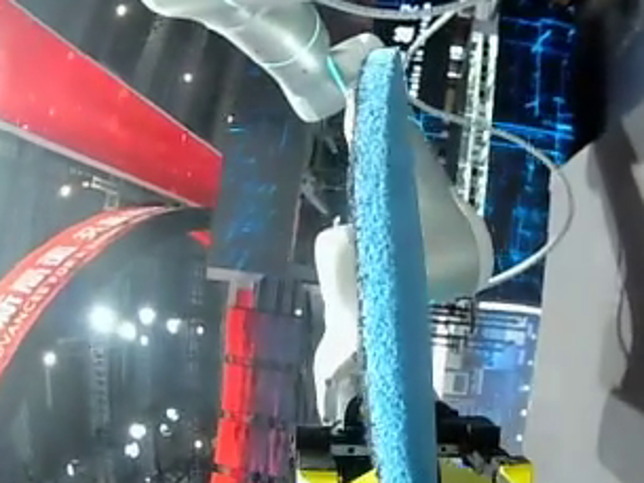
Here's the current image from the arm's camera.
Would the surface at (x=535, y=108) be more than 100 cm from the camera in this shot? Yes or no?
yes
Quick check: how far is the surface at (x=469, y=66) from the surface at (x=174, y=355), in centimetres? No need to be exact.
~533 cm
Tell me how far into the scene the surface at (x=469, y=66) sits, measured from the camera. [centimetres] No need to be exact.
It's 239 cm away.
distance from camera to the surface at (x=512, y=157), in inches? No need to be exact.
I'd estimate 88 in.
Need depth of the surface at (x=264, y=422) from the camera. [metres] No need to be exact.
Its depth is about 5.69 m.
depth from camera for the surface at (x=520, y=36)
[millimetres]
Around 2399 mm.
